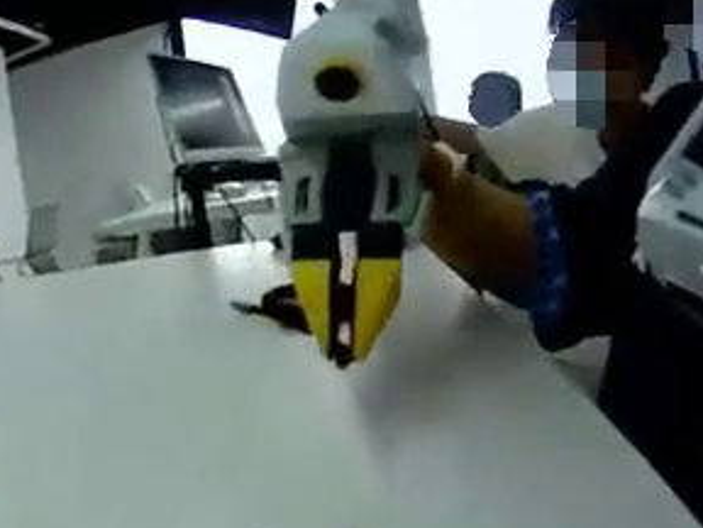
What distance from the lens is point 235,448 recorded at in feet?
0.75

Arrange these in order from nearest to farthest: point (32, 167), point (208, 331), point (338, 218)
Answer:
point (338, 218) → point (208, 331) → point (32, 167)

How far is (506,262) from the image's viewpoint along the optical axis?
42.7cm

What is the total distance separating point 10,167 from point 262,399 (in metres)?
4.79

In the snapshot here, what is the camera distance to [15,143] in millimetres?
3986

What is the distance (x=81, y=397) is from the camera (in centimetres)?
29.6

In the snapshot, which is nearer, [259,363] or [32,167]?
[259,363]

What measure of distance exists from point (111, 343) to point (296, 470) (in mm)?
270

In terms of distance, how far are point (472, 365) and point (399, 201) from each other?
108 mm

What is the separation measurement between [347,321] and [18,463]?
7.43 inches

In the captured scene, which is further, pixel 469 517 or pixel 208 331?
pixel 208 331

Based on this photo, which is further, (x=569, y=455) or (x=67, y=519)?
(x=569, y=455)

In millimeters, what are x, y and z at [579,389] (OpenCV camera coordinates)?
(127, 62, 256)

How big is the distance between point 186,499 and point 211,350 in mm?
186

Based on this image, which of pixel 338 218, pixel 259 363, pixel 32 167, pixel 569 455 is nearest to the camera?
pixel 569 455

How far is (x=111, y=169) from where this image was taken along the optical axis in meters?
4.51

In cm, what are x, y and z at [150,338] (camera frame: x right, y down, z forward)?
(-16.8, 6.1, 40.5)

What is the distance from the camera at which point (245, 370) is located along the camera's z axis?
0.32 m

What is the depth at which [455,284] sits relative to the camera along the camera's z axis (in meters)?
0.48

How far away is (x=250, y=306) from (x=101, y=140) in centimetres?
478.4

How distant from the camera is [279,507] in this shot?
181 millimetres

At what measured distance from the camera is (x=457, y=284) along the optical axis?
488 mm

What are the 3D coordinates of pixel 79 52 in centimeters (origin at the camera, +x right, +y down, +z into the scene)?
(-256.1, -222.7, 432.1)
